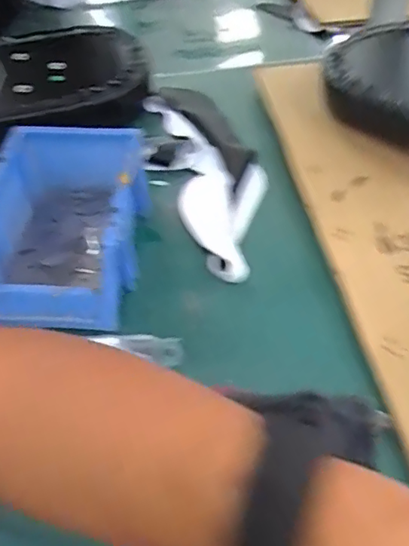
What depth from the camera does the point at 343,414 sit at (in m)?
0.219

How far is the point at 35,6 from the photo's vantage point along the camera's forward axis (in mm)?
804

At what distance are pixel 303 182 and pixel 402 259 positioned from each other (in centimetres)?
12.1

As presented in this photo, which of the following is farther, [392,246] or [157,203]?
[157,203]

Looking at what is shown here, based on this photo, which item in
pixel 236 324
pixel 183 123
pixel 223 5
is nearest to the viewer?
pixel 236 324

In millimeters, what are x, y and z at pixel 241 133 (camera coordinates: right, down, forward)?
(45, -169, 634)

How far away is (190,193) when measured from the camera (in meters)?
0.525

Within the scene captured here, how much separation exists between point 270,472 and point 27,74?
0.586 m

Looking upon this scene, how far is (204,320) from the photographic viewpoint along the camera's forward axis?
0.493m

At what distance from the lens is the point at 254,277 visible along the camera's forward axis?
1.619 ft

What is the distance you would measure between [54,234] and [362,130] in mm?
317

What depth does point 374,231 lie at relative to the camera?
47.6 centimetres

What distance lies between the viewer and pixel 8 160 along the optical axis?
0.482 meters

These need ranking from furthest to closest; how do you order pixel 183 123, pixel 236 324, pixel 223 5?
pixel 223 5 → pixel 183 123 → pixel 236 324

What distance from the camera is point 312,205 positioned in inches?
19.68

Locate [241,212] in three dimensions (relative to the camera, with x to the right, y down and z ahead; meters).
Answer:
(0.036, -0.059, 0.518)

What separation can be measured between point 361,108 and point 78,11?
503mm

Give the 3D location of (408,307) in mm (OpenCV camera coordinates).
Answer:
(163, 27, 424)

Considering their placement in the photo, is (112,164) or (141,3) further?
(141,3)

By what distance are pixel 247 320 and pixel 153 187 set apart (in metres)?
0.171

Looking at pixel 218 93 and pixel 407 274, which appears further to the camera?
pixel 218 93

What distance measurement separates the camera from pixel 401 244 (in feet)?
1.516

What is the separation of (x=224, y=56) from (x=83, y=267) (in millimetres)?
397
